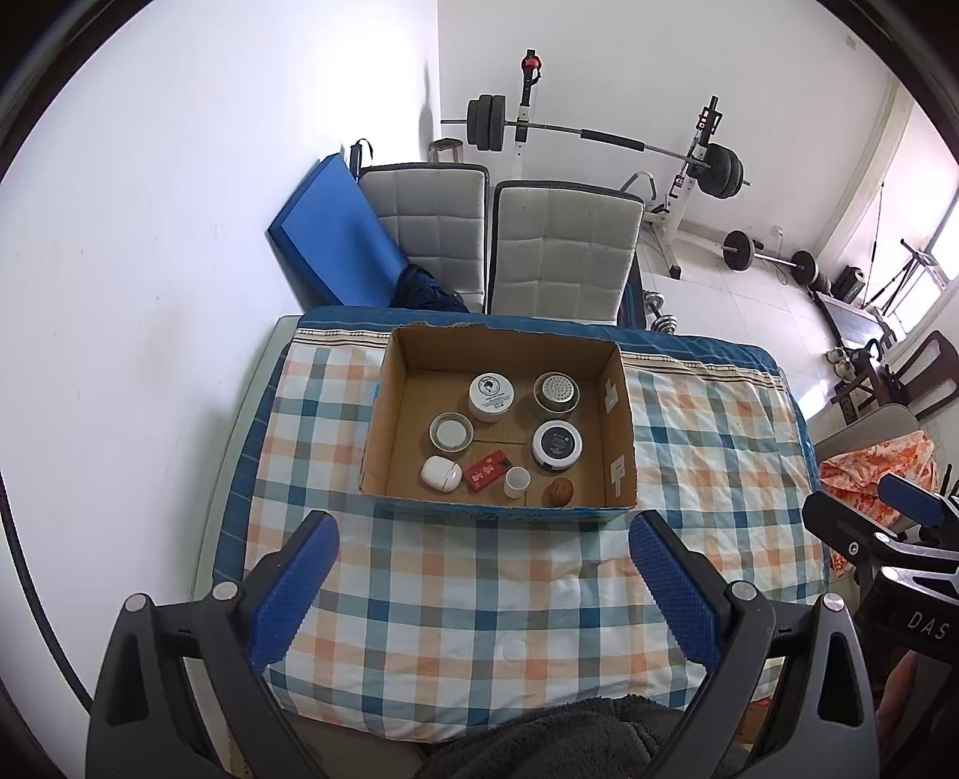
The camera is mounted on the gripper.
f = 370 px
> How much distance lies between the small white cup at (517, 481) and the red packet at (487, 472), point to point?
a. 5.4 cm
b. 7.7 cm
a
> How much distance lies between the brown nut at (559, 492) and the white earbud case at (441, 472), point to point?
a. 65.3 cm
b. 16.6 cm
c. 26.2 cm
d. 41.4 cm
b
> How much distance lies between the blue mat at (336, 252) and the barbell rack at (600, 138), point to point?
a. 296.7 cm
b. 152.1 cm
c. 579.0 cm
b
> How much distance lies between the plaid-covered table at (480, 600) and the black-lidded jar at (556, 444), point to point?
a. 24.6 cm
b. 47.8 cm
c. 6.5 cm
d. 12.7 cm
a
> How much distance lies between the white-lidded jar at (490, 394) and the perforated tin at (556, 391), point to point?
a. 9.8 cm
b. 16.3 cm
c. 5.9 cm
a
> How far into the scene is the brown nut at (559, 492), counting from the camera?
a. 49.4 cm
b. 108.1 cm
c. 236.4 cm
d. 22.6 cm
a
